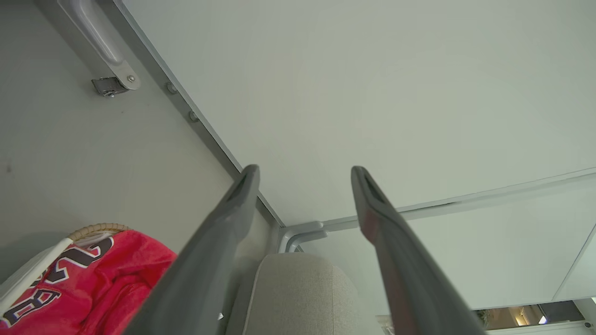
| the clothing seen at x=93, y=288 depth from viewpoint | 0.307 meters |
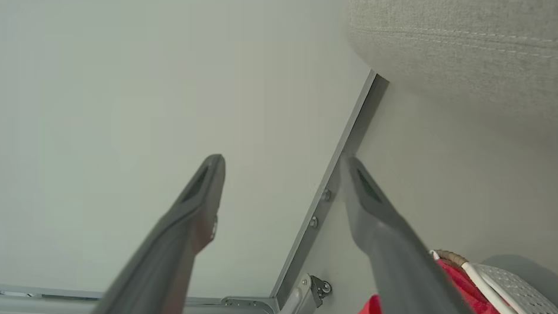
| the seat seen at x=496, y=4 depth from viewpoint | 0.163 meters |
